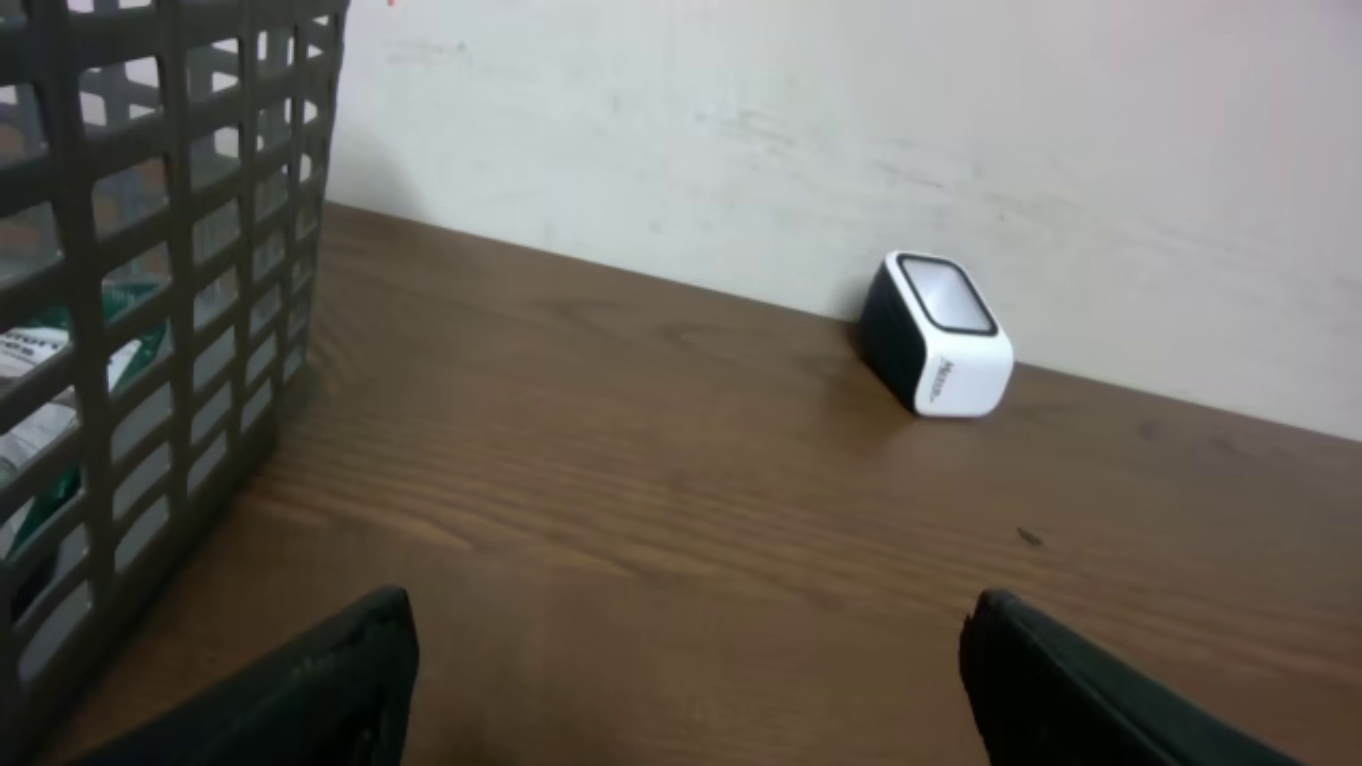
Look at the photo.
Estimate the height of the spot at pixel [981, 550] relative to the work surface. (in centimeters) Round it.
0 cm
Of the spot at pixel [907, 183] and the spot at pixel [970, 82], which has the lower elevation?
the spot at pixel [907, 183]
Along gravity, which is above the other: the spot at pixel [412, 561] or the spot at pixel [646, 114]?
the spot at pixel [646, 114]
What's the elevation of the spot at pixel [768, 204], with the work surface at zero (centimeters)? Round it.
9 cm
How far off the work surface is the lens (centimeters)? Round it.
24 cm
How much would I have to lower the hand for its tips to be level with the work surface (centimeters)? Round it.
17 cm
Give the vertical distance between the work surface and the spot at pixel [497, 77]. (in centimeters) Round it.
13 cm
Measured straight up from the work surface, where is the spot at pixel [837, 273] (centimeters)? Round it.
4 cm
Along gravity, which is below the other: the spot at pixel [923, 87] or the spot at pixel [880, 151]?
the spot at pixel [880, 151]
